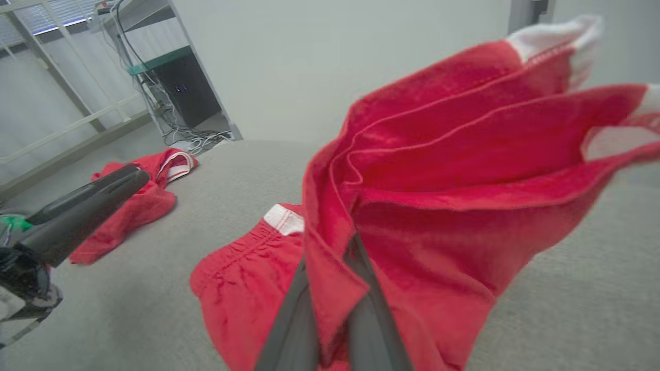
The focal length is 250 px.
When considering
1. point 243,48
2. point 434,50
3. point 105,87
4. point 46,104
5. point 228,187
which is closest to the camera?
point 228,187

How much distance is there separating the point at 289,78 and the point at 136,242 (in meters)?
0.640

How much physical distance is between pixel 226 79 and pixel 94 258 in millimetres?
836

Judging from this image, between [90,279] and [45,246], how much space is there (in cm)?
24.6

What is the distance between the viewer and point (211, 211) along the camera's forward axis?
0.367m

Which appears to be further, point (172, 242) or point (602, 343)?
point (172, 242)

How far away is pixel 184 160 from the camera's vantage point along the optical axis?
1.551ft

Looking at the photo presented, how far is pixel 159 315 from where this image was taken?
0.244m

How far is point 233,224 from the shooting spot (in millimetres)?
324

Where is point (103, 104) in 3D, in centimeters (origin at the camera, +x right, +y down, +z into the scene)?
(-126.4, -57.1, 137.8)

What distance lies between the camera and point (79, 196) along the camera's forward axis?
7.50 inches

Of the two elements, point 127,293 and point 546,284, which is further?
point 127,293

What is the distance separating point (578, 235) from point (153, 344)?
377 millimetres

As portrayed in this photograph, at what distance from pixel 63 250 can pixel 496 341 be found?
276 mm

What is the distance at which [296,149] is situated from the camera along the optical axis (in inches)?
19.43

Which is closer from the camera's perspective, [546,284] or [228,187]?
[546,284]

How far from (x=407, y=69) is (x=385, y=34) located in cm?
8.9

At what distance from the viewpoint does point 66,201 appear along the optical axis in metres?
0.187

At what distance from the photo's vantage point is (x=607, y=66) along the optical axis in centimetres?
37.0

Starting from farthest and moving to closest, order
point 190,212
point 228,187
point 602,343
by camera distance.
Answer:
point 228,187, point 190,212, point 602,343

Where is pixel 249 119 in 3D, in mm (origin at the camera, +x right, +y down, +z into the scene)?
(-326, -352, 1034)

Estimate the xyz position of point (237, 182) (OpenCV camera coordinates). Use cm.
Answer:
(-15.2, -3.9, 42.0)

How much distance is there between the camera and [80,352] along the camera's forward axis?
0.242 m
